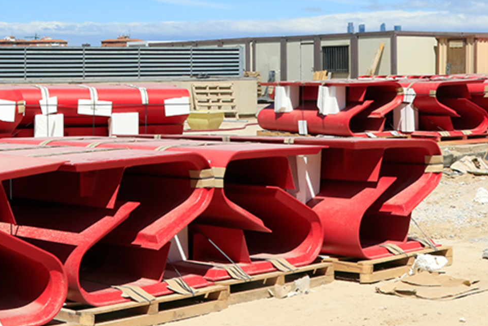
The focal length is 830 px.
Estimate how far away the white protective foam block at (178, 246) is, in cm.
789.8
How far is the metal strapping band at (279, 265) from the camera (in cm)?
793.8
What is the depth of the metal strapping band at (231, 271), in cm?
757.0
